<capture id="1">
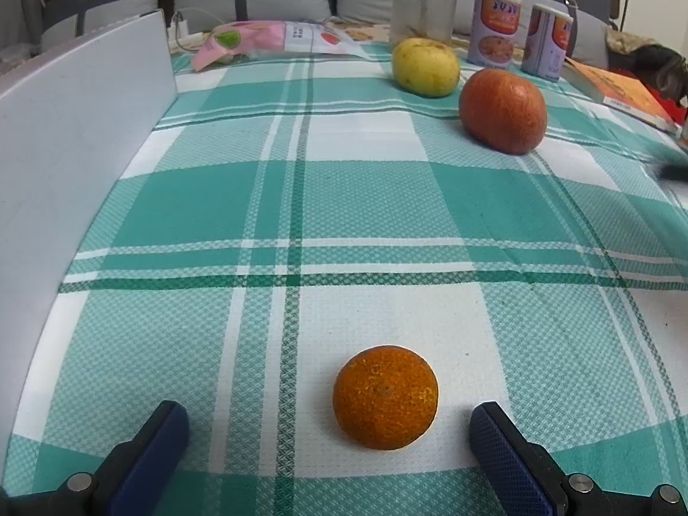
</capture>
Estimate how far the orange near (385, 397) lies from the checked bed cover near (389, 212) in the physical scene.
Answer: About 0.110 meters
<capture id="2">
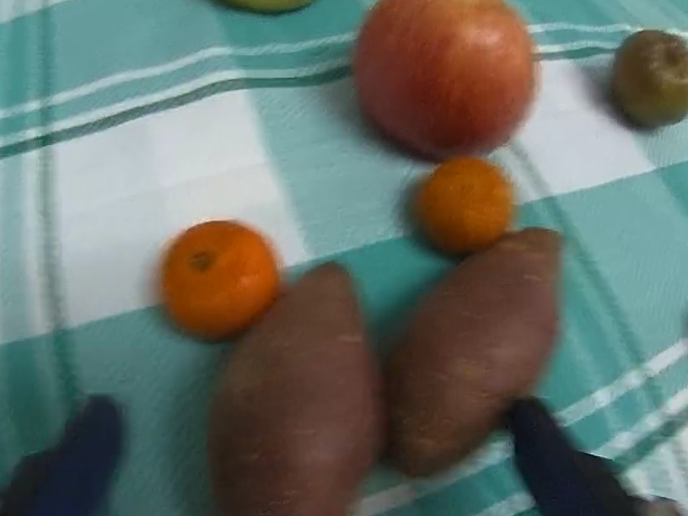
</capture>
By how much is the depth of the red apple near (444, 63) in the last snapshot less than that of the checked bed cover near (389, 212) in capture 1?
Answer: 0.029 meters
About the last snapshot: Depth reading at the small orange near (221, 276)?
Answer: About 0.131 meters
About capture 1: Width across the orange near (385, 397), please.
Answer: About 0.031 meters
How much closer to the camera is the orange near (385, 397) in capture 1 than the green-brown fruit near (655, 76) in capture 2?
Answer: 0.090 meters
